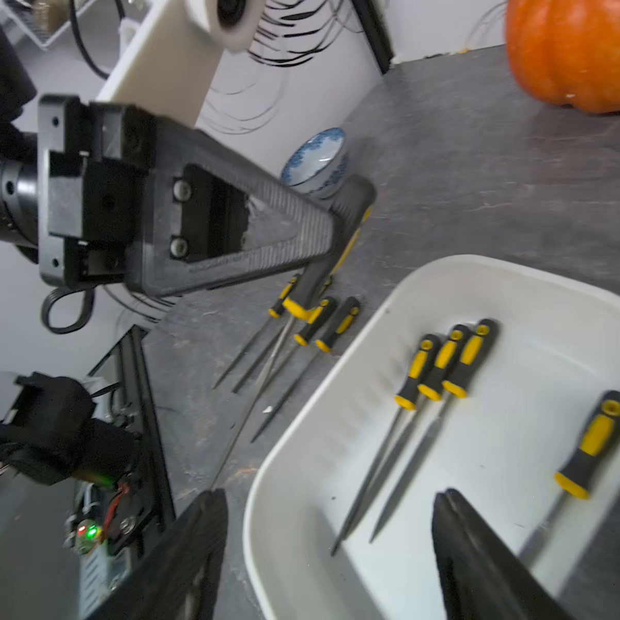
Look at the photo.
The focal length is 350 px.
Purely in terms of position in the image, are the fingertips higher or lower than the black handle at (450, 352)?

Lower

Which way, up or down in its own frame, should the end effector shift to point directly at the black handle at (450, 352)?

Down

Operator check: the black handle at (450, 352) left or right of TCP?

Right

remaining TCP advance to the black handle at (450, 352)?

166 mm

